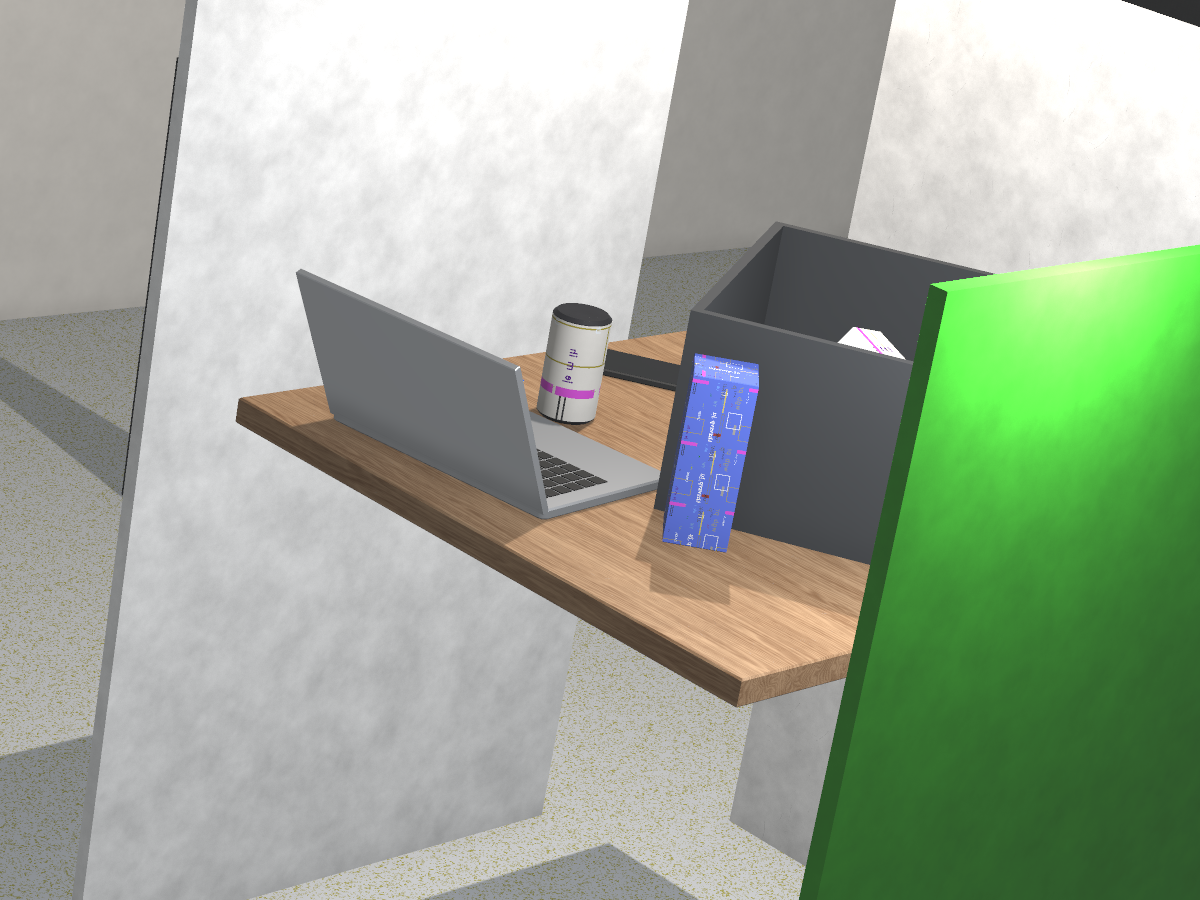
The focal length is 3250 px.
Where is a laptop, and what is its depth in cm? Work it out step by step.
Pixel: (456, 408)
Edge pixels: (312, 338), (637, 494)
Size in pixels = √((637 − 312)² + (494 − 338)²) = 361 px
Physical size ≈ 37.7 cm
Distance from the camera = focal length × physical size / size in pixels = 3250 × 37.7 / 361 = 339.4 cm
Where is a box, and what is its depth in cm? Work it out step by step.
Pixel: (710, 452)
Edge pixels: (693, 546), (728, 359)
Size in pixels = √((728 − 693)² + (546 − 359)²) = 190 px
Physical size ≈ 19.3 cm
Distance from the camera = focal length × physical size / size in pixels = 3250 × 19.3 / 190 = 330.1 cm
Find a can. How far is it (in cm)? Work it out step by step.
Pixel: (574, 363)
Edge pixels: (564, 423), (584, 304)
Size in pixels = √((584 − 564)² + (423 − 304)²) = 121 px
Physical size ≈ 13.3 cm
Distance from the camera = focal length × physical size / size in pixels = 3250 × 13.3 / 121 = 357.2 cm
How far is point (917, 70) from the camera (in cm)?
403.0
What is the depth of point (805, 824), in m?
4.331
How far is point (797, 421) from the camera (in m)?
3.313
